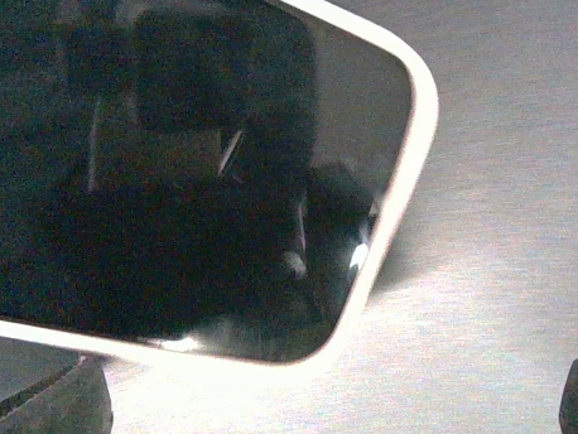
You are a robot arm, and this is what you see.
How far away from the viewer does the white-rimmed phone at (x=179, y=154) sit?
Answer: Close to 10.0 cm.
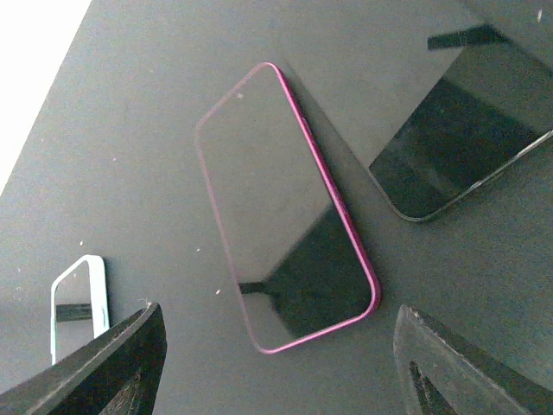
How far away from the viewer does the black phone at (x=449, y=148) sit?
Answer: Close to 13.0 cm.
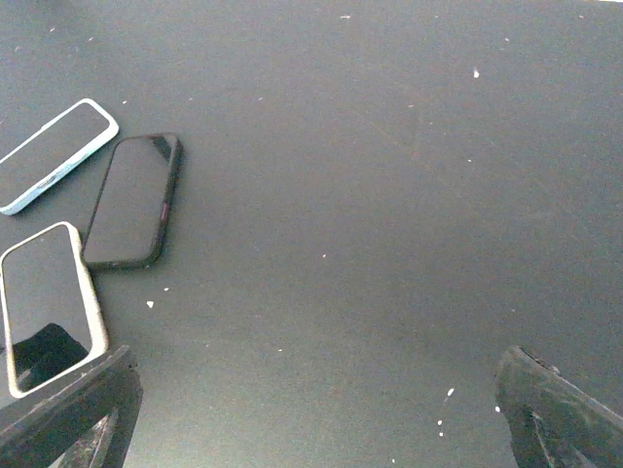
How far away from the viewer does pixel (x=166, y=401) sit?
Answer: Close to 28.4 cm.
